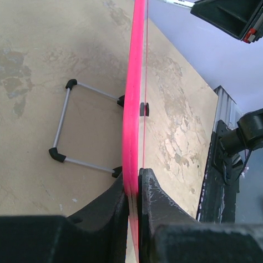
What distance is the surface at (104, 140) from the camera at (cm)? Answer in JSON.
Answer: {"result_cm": 41.3}
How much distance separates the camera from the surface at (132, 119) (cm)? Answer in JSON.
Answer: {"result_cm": 9.4}
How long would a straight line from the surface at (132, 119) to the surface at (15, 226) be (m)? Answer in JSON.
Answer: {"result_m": 0.065}
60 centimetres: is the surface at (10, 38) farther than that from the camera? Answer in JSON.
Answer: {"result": false}
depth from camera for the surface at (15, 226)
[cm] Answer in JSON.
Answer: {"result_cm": 3.4}
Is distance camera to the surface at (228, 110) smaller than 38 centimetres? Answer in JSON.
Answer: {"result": false}
